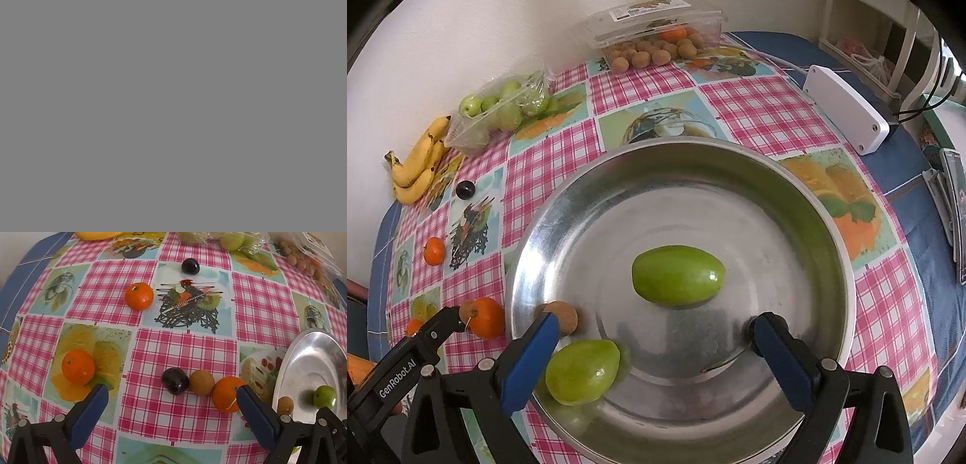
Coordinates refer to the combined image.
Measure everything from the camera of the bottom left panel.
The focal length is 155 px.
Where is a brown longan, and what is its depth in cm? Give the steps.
Position in the image: (201, 382)
Edges: (201, 396), (202, 369)
Size in the image = √((202 − 201)² + (396 − 369)²) = 27 px
Physical size ≈ 2.7 cm
Depth = focal length × physical size ÷ size in the image = 155 × 2.7 ÷ 27 = 15.5 cm
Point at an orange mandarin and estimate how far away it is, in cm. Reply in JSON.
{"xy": [227, 393], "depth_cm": 12.9}
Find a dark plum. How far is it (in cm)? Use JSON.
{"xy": [190, 265], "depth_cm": 20.7}
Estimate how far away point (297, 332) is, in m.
0.187
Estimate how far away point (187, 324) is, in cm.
19.1
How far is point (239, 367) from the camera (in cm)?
16.9
